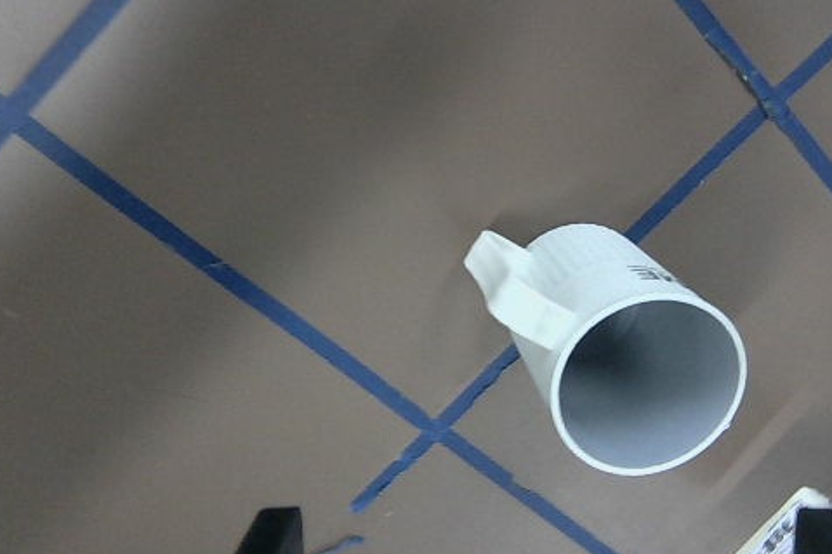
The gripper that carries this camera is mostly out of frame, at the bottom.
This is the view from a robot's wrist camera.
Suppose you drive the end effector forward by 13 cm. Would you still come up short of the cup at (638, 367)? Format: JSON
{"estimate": true}
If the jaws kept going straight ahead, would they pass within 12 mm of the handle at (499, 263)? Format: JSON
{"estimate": false}
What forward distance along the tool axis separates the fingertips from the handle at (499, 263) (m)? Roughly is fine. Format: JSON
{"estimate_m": 0.18}
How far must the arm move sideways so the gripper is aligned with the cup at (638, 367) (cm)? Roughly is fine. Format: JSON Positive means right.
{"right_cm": 6}
